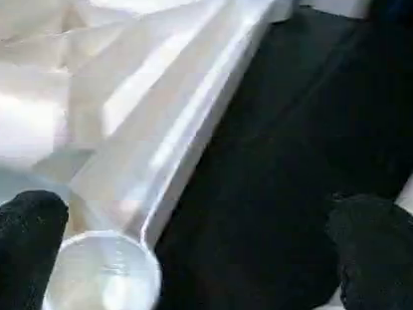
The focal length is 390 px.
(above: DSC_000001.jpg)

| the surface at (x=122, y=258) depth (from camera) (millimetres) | 214 |
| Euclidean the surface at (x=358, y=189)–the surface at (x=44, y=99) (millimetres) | 305 |
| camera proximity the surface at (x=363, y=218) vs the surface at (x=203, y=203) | surface at (x=363, y=218) |
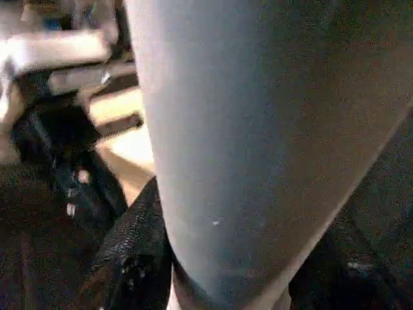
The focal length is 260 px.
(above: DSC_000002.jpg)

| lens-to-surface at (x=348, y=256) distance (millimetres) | 70 |
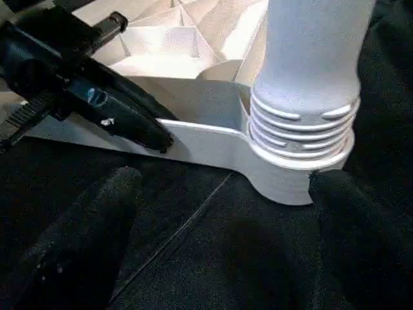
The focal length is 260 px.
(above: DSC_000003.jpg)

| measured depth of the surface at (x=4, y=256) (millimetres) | 166 |
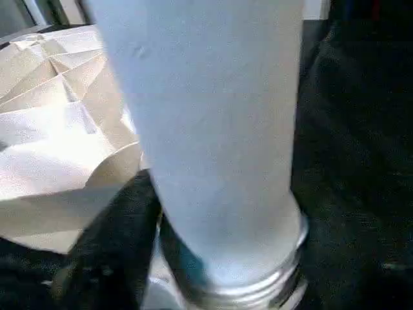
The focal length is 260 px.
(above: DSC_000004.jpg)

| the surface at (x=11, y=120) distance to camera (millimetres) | 298 |
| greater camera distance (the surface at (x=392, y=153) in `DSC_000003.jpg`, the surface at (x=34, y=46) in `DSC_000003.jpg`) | surface at (x=392, y=153) in `DSC_000003.jpg` |
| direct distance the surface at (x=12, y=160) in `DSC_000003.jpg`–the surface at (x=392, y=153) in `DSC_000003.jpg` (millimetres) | 331 |
